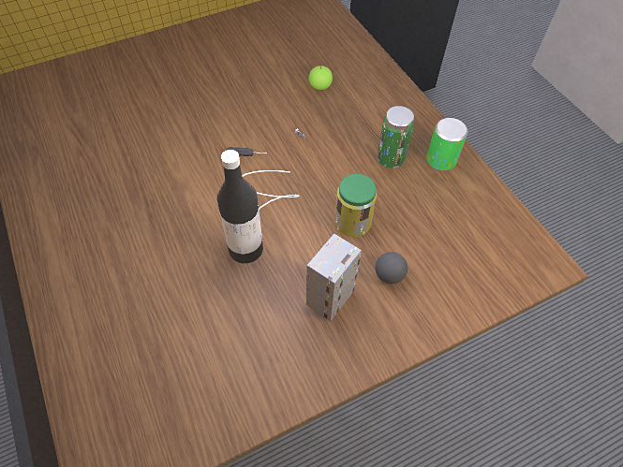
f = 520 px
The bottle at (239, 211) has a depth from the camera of 96.0cm.
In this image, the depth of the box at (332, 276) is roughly 91.5cm.
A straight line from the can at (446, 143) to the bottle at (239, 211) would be 52.3cm long.
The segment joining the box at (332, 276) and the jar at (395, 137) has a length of 42.0cm.
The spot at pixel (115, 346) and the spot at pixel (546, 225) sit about 193.4cm from each other.
